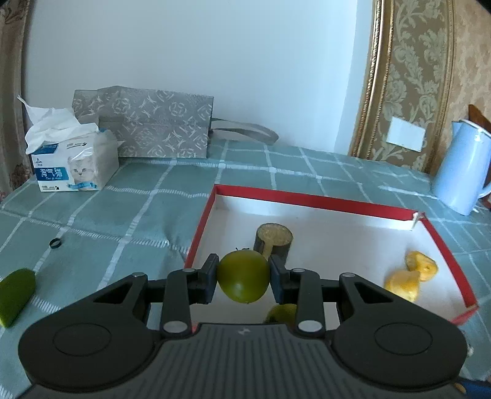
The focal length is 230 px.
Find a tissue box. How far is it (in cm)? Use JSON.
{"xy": [84, 162], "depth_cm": 26.8}
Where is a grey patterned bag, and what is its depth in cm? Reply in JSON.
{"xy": [157, 123], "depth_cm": 38.6}
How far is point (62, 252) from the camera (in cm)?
19.1
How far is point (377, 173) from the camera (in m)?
0.510
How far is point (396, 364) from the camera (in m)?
0.038
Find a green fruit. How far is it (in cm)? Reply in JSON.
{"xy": [242, 272], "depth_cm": 12.4}
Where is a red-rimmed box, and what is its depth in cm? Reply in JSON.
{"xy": [340, 236], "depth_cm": 27.2}
